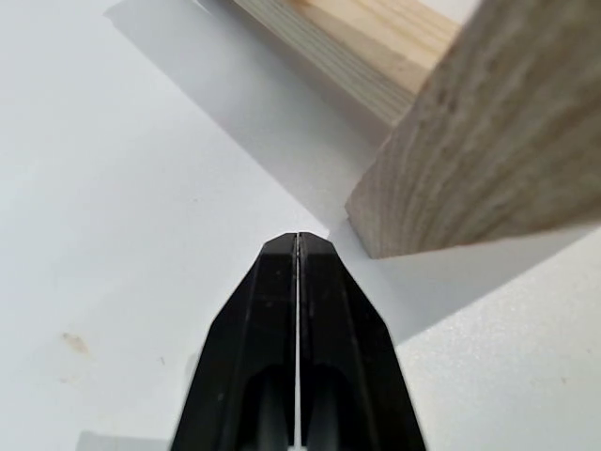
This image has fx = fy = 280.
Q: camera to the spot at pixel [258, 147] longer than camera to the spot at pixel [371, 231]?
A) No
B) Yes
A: B) Yes
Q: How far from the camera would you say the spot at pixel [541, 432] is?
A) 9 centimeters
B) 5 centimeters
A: A) 9 centimeters
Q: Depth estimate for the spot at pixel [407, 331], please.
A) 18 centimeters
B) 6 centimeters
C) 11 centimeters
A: C) 11 centimeters
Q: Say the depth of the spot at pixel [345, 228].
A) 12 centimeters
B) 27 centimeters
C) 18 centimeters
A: A) 12 centimeters
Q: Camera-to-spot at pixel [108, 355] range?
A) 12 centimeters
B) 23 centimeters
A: A) 12 centimeters
